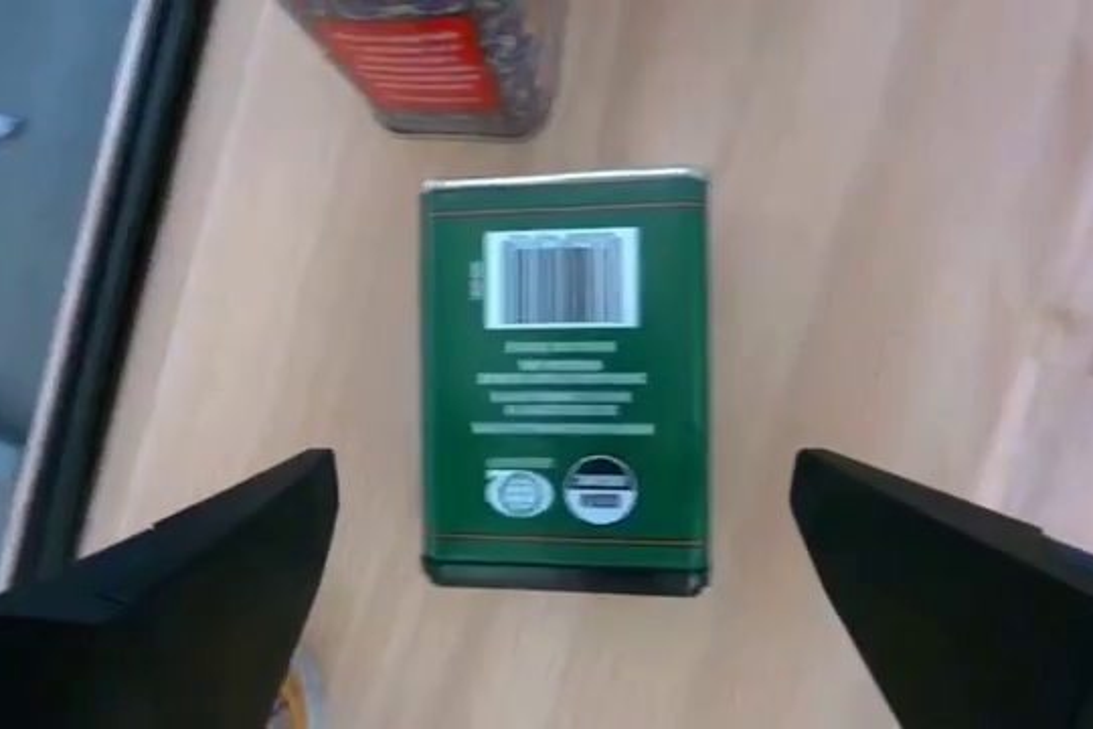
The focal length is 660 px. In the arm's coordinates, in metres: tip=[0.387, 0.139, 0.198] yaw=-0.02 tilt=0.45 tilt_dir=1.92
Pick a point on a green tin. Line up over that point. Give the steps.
Green tin: at (567, 375)
Spot straight below the gripper: (557, 477)
Error right in the picture ≈ 0.003 m
Error up in the picture ≈ 0.019 m
Picture right, in the arm's axes = (cos(yaw), sin(yaw)) = (cos(-0.02), sin(-0.02)) = (1.000, -0.020)
Picture up, in the arm's axes = (-sin(yaw), cos(yaw)) = (0.020, 1.000)
Move = error right × picture right + error up × picture up = 0.003 × (1.000, -0.020) + 0.019 × (0.020, 1.000) = (0.003, 0.019) m
Target = tip + move = (0.387, 0.139) + (0.003, 0.019) = (0.390, 0.158) m
Length of the move = √(0.003² + 0.019²) = 0.019 m
Already lined up (within 0.02 m)? 0.019 < 0.02, so yes
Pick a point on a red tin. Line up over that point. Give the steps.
Red tin: at (434, 59)
Spot straight below the gripper: (557, 477)
Error right in the picture ≈ -0.021 m
Error up in the picture ≈ 0.076 m
Picture right, in the arm's axes = (cos(yaw), sin(yaw)) = (cos(-0.02), sin(-0.02)) = (1.000, -0.020)
Picture up, in the arm's axes = (-sin(yaw), cos(yaw)) = (0.020, 1.000)
Move = error right × picture right + error up × picture up = -0.021 × (1.000, -0.020) + 0.076 × (0.020, 1.000) = (-0.019, 0.076) m
Target = tip + move = (0.387, 0.139) + (-0.019, 0.076) = (0.368, 0.215) m
Length of the move = √((-0.019)² + 0.076²) = 0.078 m
Already lined up (within 0.02 m)? 0.078 ≥ 0.02, so no
